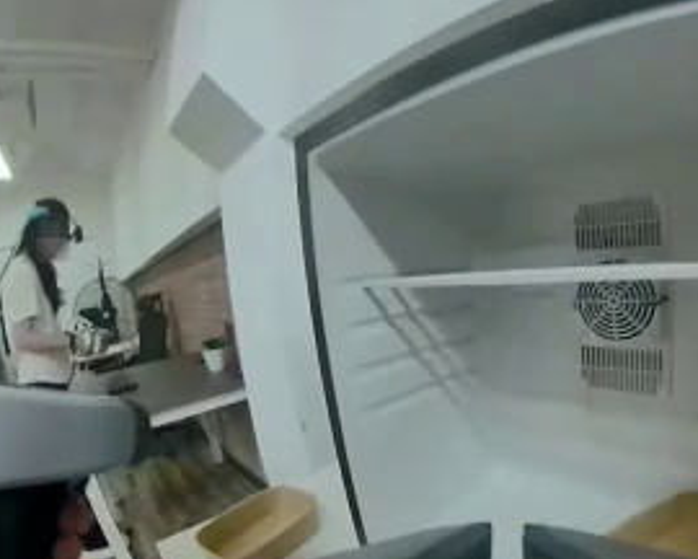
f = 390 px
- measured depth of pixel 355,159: 33.9 cm.
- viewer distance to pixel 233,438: 244.0 cm.
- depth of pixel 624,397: 31.0 cm.
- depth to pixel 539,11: 16.6 cm.
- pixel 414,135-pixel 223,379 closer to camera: Pixel 414,135.
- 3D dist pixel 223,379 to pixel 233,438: 89.8 cm.
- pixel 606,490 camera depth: 32.8 cm.
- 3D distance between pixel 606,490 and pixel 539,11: 45.3 cm.
